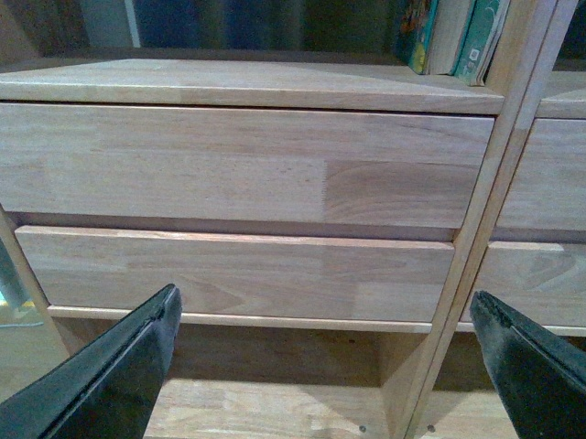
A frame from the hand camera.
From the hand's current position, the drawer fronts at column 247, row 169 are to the left.
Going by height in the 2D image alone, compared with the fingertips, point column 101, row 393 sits lower.
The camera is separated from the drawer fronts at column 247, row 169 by 40.4 cm.
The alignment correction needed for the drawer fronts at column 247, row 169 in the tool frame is 5.8 cm to the left and 8.0 cm down.
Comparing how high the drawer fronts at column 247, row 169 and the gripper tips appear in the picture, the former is higher.
